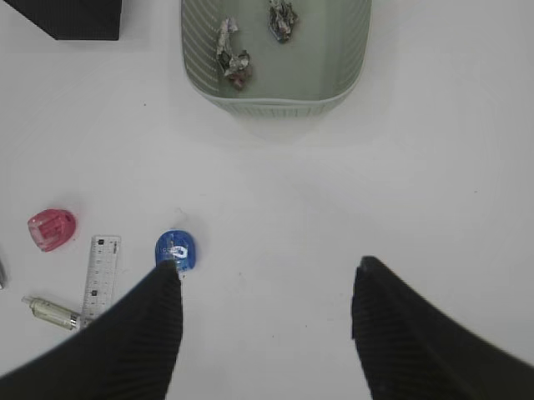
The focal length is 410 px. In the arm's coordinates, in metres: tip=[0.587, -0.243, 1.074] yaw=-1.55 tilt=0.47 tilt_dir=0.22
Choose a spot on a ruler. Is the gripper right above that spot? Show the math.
Ruler: at (98, 283)
Where the gripper would land: (288, 218)
Offset right in the picture ≈ -0.189 m
Offset up in the picture ≈ -0.064 m
Picture right, in the arm's axes = (cos(yaw), sin(yaw)) = (cos(-1.55), sin(-1.55)) = (0.021, -1.000)
Picture up, in the arm's axes = (-sin(yaw), cos(yaw)) = (1.000, 0.021)
Move = offset right × picture right + offset up × picture up = -0.189 × (0.021, -1.000) + (-0.064) × (1.000, 0.021) = (-0.068, 0.188) m
Goal = tip + move = (0.587, -0.243) + (-0.068, 0.188) = (0.519, -0.055) m
Length of the move = √((-0.068)² + 0.188²) = 0.200 m
Lined up (within 0.02 m)? 0.200 ≥ 0.02, so no
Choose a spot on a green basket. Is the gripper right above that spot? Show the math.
Green basket: at (304, 75)
Where the gripper would land: (288, 218)
Offset right in the picture ≈ 0.019 m
Offset up in the picture ≈ 0.146 m
Picture right, in the arm's axes = (cos(yaw), sin(yaw)) = (cos(-1.55), sin(-1.55)) = (0.021, -1.000)
Picture up, in the arm's axes = (-sin(yaw), cos(yaw)) = (1.000, 0.021)
Move = offset right × picture right + offset up × picture up = 0.019 × (0.021, -1.000) + 0.146 × (1.000, 0.021) = (0.146, -0.016) m
Goal = tip + move = (0.587, -0.243) + (0.146, -0.016) = (0.733, -0.259) m
Length of the move = √(0.146² + (-0.016)²) = 0.147 m
Lined up (within 0.02 m)? 0.147 ≥ 0.02, so no
